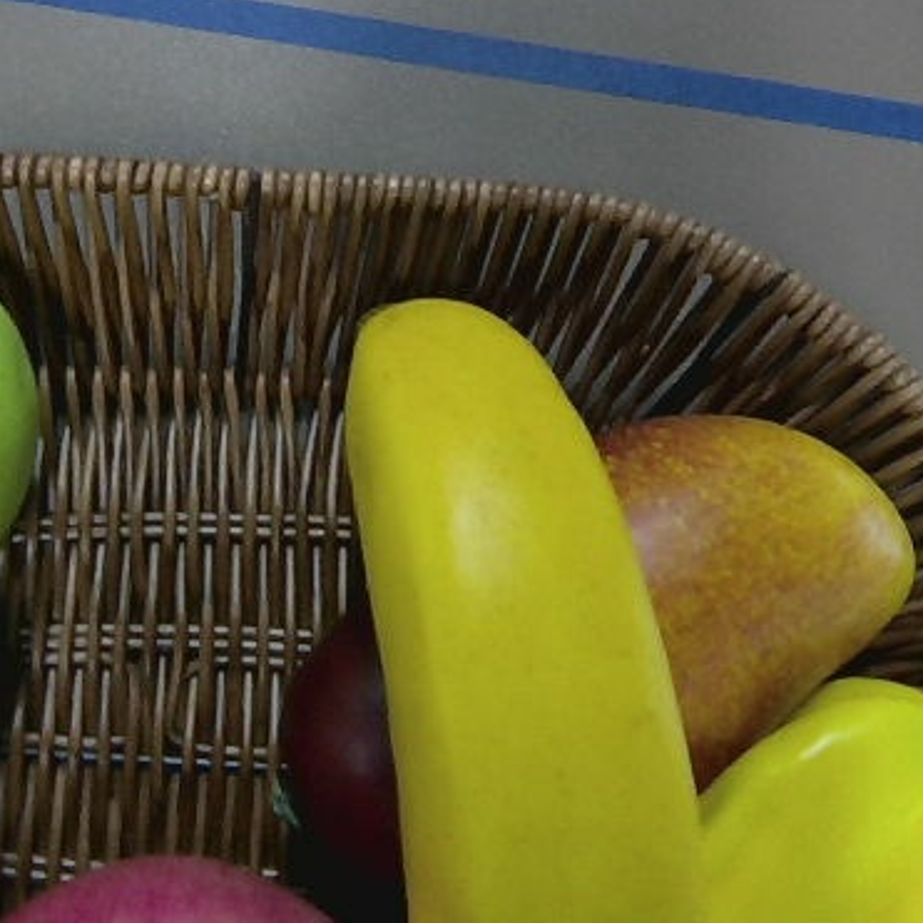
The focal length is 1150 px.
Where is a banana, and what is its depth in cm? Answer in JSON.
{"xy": [538, 737], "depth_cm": 14.6}
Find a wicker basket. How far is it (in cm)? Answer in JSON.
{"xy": [180, 561], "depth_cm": 24.7}
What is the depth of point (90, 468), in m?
0.247
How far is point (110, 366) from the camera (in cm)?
24.8
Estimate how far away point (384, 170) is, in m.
0.274
